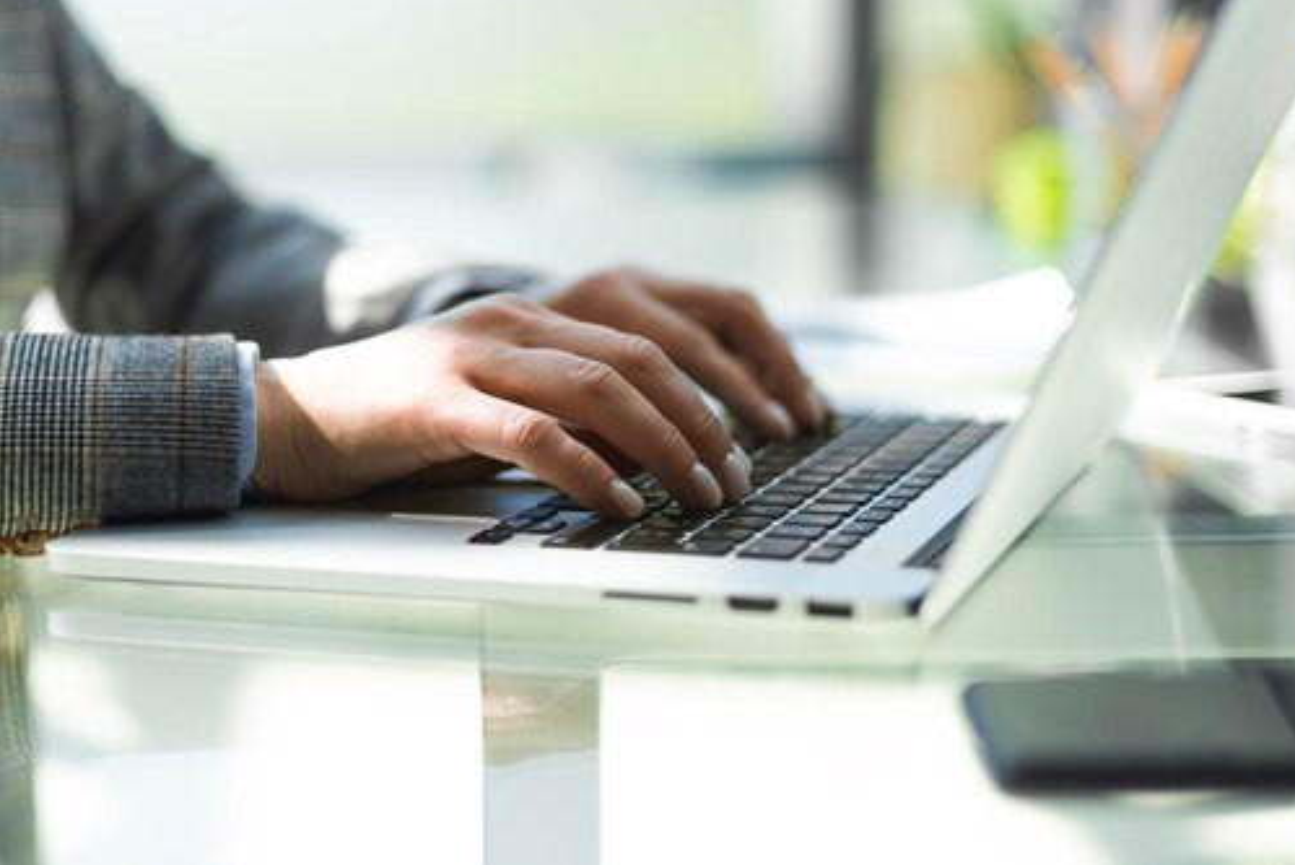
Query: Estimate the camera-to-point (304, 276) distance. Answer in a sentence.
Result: Relative to the camera, point (304, 276) sits at a depth of 117.5 centimetres.
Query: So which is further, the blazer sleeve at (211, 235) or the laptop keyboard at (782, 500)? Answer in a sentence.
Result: Between the blazer sleeve at (211, 235) and the laptop keyboard at (782, 500), the more distant from the lens is the blazer sleeve.
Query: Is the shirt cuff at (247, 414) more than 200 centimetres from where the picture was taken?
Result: no
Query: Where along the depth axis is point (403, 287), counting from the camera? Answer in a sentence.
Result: The depth of point (403, 287) is 111.0 centimetres.
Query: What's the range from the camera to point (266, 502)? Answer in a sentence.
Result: Point (266, 502) sits 86.6 centimetres from the camera.
